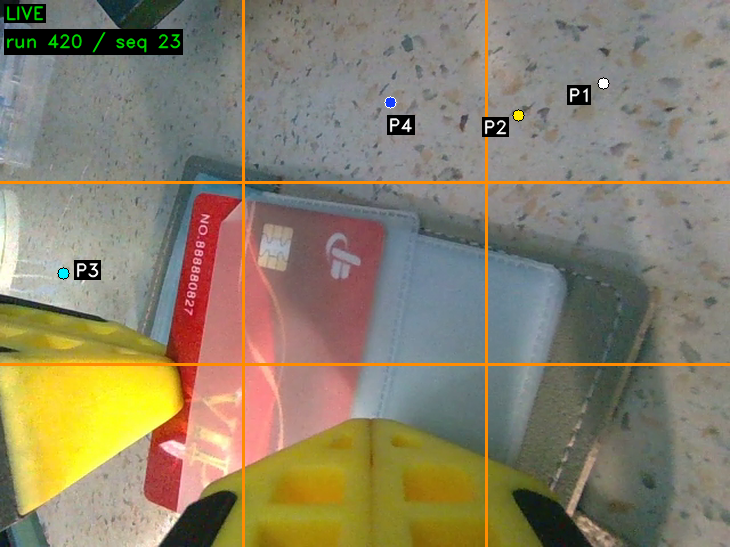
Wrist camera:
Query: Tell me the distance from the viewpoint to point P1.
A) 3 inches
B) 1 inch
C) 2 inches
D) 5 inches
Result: A) 3 inches
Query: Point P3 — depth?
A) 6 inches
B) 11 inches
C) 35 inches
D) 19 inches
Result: B) 11 inches
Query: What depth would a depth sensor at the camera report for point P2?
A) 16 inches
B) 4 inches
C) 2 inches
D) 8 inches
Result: B) 4 inches
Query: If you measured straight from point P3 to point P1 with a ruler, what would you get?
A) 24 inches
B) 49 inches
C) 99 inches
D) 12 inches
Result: D) 12 inches
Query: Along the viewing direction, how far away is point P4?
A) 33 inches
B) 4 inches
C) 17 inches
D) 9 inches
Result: B) 4 inches
